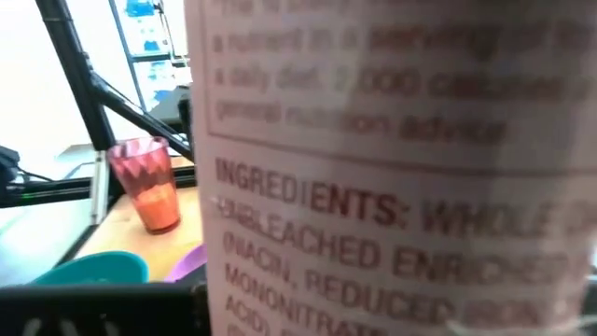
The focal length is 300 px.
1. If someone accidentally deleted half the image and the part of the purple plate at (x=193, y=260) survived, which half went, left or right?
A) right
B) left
A
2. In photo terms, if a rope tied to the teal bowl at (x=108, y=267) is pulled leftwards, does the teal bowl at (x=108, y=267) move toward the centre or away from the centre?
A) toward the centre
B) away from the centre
B
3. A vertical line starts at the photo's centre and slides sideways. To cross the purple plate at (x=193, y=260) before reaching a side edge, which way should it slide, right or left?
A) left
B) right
A
